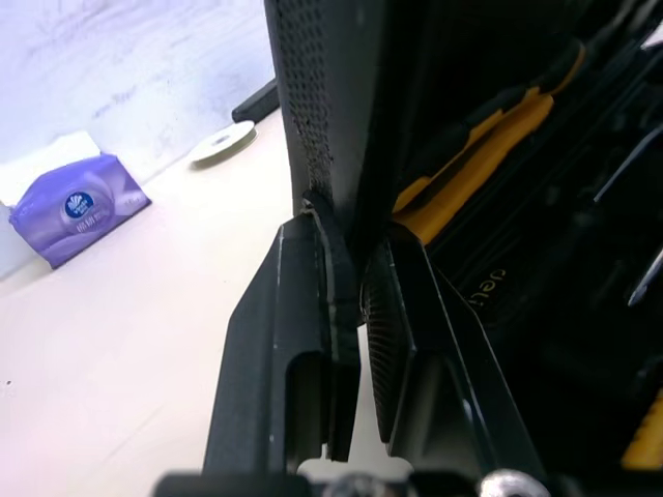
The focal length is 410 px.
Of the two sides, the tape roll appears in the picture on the left.
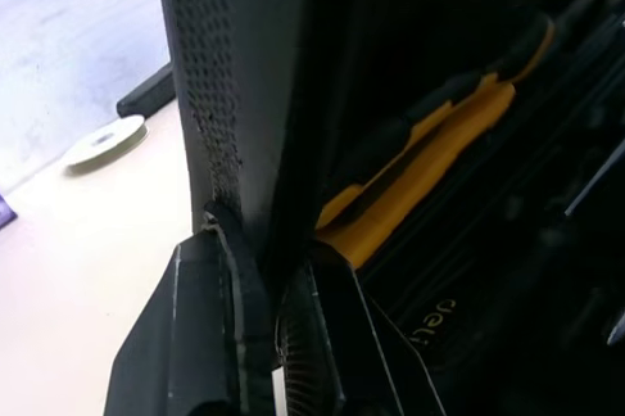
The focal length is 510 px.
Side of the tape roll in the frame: left.
